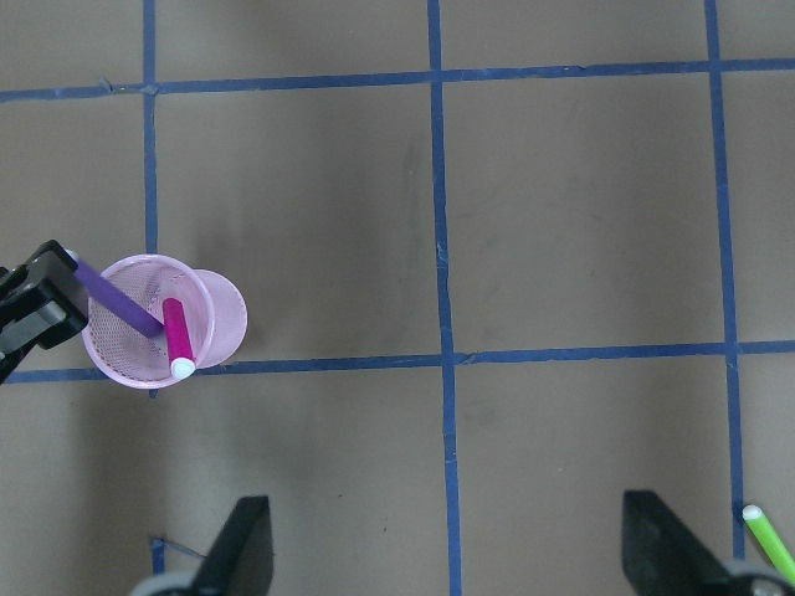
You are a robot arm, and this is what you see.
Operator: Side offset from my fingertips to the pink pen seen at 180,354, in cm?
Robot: 16 centimetres to the left to line up with the pink pen seen at 180,354.
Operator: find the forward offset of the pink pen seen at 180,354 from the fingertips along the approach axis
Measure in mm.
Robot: Still 223 millimetres.
